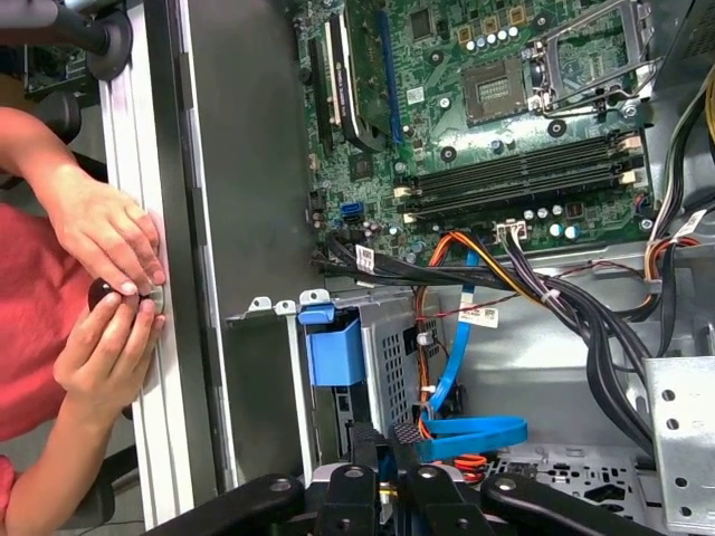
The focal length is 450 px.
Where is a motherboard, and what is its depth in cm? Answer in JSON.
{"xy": [438, 133], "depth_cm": 33.7}
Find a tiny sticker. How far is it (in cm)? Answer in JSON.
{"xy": [485, 317], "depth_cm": 28.3}
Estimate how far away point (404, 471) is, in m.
0.123
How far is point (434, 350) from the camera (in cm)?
29.9
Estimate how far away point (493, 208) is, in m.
0.311
